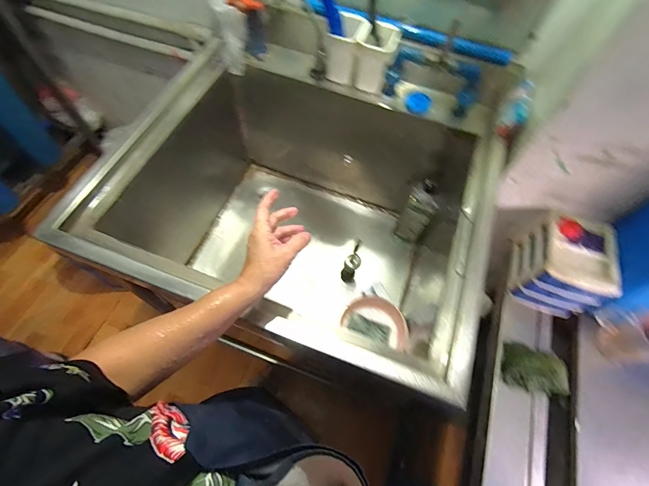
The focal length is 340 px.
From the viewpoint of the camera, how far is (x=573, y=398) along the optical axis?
0.71 m

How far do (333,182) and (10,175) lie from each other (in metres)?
1.36

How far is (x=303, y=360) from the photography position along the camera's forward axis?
3.918ft

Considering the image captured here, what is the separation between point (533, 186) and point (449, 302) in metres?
0.34

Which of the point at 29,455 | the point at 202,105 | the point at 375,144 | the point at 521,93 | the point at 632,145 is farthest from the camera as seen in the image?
the point at 375,144

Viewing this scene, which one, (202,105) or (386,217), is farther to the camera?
(386,217)

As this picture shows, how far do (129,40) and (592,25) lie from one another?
1295mm

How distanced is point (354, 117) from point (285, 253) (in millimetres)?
653

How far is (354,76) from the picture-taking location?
0.76 m

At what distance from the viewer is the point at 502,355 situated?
28.53 inches

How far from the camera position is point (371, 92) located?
0.78m

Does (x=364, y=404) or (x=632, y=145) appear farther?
(x=364, y=404)

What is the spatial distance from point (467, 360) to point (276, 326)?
0.929 feet

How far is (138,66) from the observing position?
1.27m

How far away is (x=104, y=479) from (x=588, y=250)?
85.4 cm

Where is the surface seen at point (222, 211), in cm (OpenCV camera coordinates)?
(-31.4, -9.5, 103.6)

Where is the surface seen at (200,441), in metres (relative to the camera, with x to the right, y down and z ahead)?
(-0.089, 0.143, 0.244)

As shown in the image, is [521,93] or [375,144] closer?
[521,93]

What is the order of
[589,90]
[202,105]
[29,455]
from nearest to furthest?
[29,455] → [589,90] → [202,105]

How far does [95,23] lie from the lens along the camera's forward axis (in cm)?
110.1

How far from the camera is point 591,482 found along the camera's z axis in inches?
25.03

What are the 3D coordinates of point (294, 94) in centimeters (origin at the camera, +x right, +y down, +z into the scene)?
(-8.0, -39.8, 90.6)

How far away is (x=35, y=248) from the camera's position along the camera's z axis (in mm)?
1367
